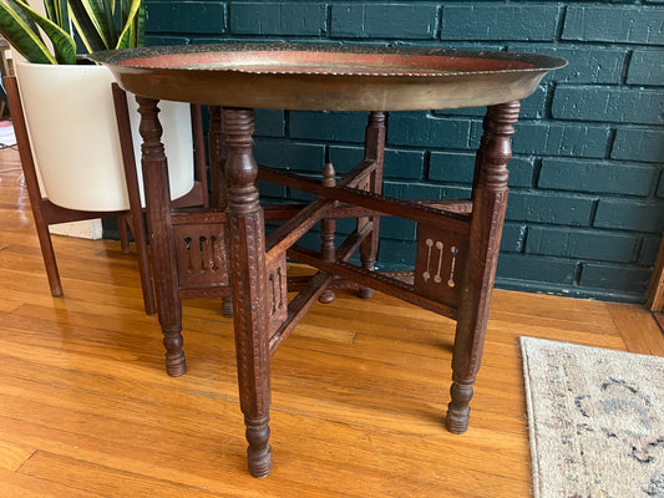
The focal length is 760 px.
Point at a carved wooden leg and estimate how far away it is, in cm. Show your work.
Pixel: (248, 285)
Edges: (238, 108), (260, 474)
Size in pixels = √((260 − 238)² + (474 − 108)²) = 367 px
Actual size ≈ 39.9 cm
Distance from the camera = focal length × actual size ÷ size in pixels = 760 × 39.9 ÷ 367 = 82.6 cm
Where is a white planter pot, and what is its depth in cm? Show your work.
Pixel: (92, 137)
Edges: (19, 89), (188, 191)
Size in pixels = √((188 − 19)² + (191 − 89)²) = 197 px
Actual size ≈ 29.4 cm
Distance from the camera = focal length × actual size ÷ size in pixels = 760 × 29.4 ÷ 197 = 113.4 cm
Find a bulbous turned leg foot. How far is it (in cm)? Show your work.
Pixel: (258, 446)
Edges: (257, 418), (260, 476)
Size in pixels = √((260 − 257)² + (476 − 418)²) = 58 px
Actual size ≈ 6.8 cm
Distance from the camera = focal length × actual size ÷ size in pixels = 760 × 6.8 ÷ 58 = 89.1 cm
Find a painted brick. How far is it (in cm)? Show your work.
Pixel: (554, 138)
Edges: (472, 135), (608, 140)
Size in pixels = √((608 − 472)² + (140 − 135)²) = 136 px
Actual size ≈ 22.1 cm
Distance from the camera = focal length × actual size ÷ size in pixels = 760 × 22.1 ÷ 136 = 123.5 cm
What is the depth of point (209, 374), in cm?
109.2
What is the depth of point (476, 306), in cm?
92.1
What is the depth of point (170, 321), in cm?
105.9
